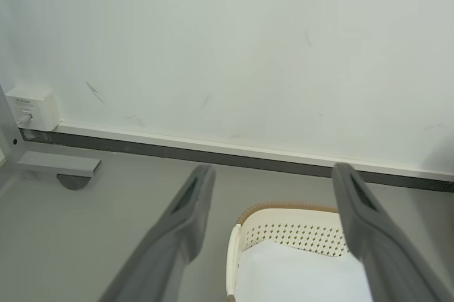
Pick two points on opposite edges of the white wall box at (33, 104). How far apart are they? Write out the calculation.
Actual size: about 10.2 cm
Edge pixels: (33, 86), (33, 129)
Apparent size = 129 - 86 = 43 px
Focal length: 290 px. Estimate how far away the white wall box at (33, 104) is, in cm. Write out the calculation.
Distance = focal length * actual size / apparent size = 290 * 10.2 / 43 = 68.8 cm
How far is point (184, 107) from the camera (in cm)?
70.6
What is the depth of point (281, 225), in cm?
54.7
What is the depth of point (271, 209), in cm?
52.0
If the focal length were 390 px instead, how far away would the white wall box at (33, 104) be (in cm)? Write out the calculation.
Distance = focal length * actual size / apparent size = 390 * 10.2 / 43 = 92.5 cm
